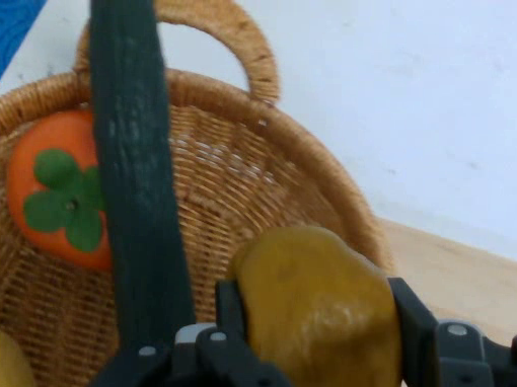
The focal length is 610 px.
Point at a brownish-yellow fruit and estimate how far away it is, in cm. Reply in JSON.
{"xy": [324, 315], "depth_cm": 16.2}
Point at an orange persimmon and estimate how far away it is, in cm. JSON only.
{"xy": [54, 198], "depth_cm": 30.8}
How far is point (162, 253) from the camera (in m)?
0.258
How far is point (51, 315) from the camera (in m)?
0.343
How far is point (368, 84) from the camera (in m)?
0.406
